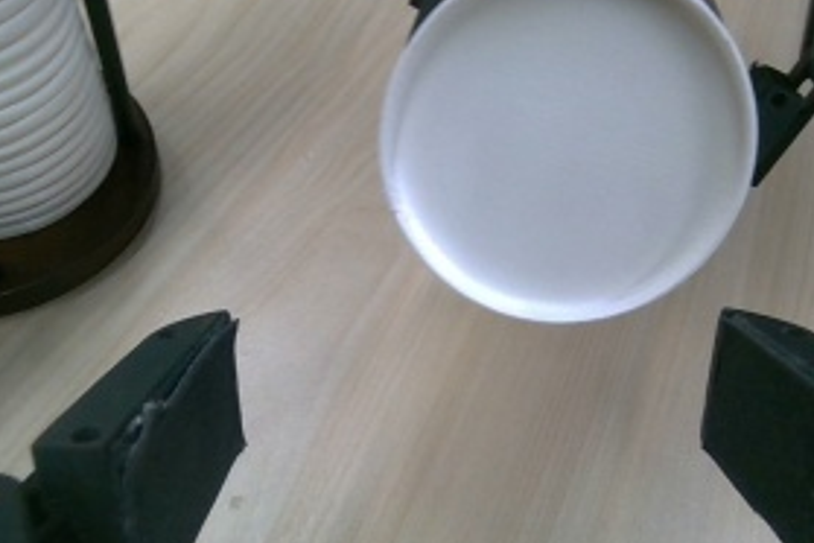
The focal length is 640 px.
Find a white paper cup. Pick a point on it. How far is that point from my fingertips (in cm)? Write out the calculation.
Where the fingertips would meet: pixel (466, 348), depth: about 11.4 cm
White paper cup: pixel (567, 115), depth: about 9.6 cm
Forward = object depth - fingertip depth = 9.6 - 11.4 = -1.8 cm
Right of the fingertips: about 1.4 cm
Down from the fingertips: about -3.7 cm
Distance = sqrt(forward^2 + right^2 + down^2) = sqrt((-1.8)^2 + 1.4^2 + (-3.7)^2) = 4.3 cm
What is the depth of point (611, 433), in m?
0.204
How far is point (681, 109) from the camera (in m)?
0.093
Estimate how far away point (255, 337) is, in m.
0.200
